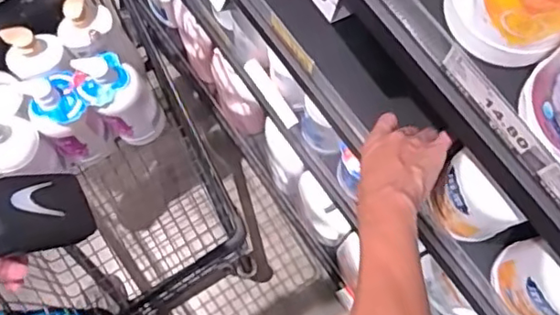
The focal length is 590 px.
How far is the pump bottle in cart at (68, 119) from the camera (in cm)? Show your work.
Edges: (37, 77), (94, 162)
True size ≈ 18.0 cm
Apparent size = √((94 − 37)² + (162 − 77)²) = 102 px
Distance = focal length × true size ÷ apparent size = 590 × 18.0 ÷ 102 = 104.1 cm
